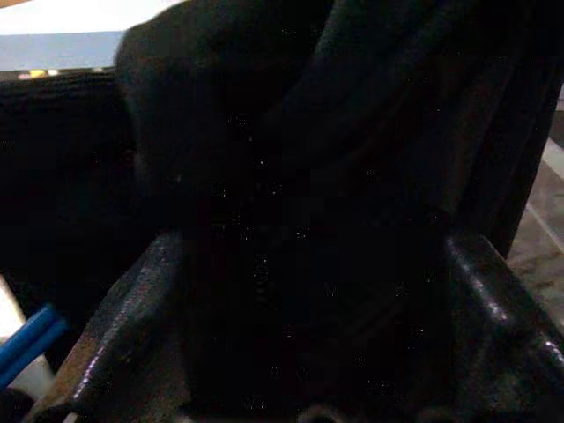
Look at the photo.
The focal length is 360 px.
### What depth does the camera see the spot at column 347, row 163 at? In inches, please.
Roughly 3.1 in.

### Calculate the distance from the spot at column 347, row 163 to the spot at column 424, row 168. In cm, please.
Close to 2.2 cm.

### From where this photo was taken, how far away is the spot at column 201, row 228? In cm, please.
I'd estimate 7.5 cm.

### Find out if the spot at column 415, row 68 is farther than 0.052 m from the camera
yep

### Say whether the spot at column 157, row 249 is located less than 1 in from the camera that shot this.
nope

